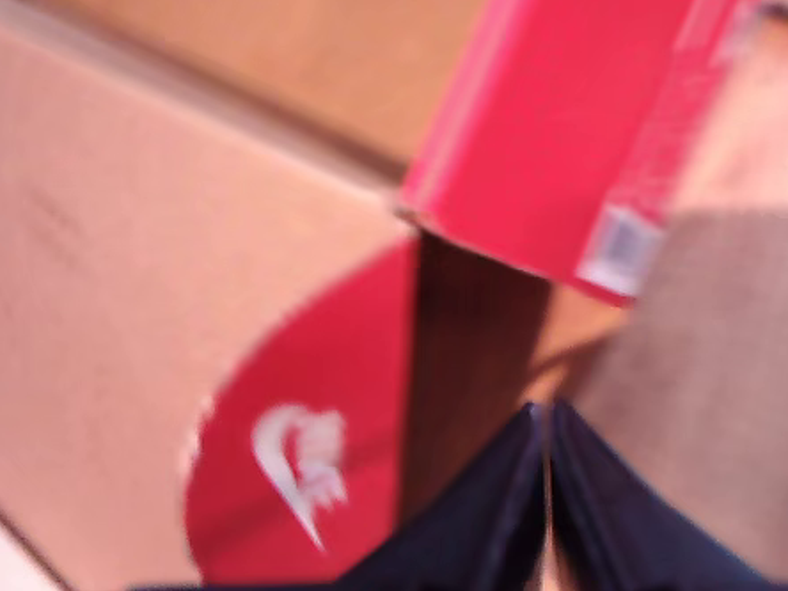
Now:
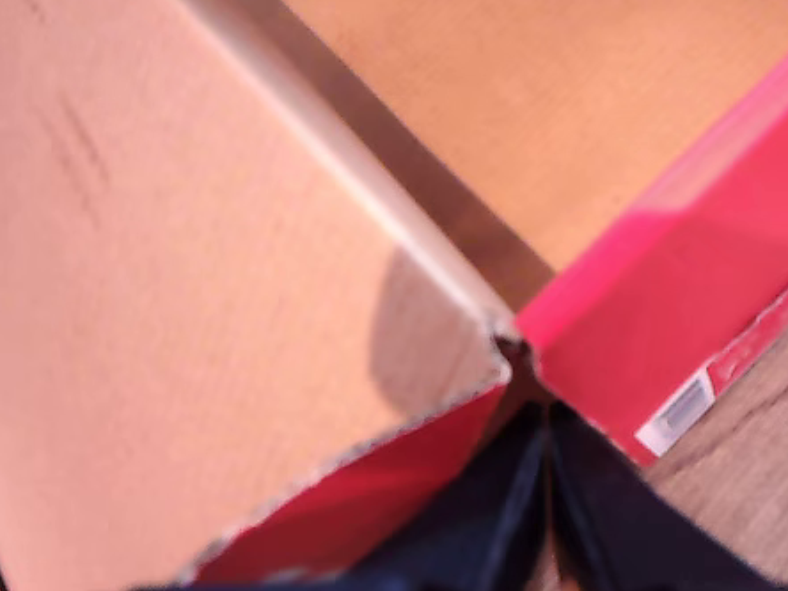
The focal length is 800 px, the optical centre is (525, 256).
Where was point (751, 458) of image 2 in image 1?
[686, 288]
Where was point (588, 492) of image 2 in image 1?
on the gripper
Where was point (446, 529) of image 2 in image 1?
on the gripper
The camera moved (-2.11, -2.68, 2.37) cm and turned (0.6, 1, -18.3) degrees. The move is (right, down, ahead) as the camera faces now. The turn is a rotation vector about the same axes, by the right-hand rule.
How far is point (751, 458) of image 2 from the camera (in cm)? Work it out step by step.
Match in image 1: (686, 288)
Lens distortion: small
Without the rotation = (686, 288) rotated by (-0.6, -1, 18.3) degrees = (652, 343)
Disparity in y = 343 - 458 = -115 px
Pixels from centre = 343 - 256 = 87 px
Depth = (focal length * move down - pixels from centre * move ahead) / disparity = (800 * (-2.68) - 87 * 2.37) / (-115) = (-2144 - 206.19) / (-115) = -2350.19 / (-115) = 20.4 cm
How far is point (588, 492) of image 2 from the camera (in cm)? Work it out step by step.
Match in image 1: it moves with the camera, so can't triangulate
Depth by eye: about 9.8 cm
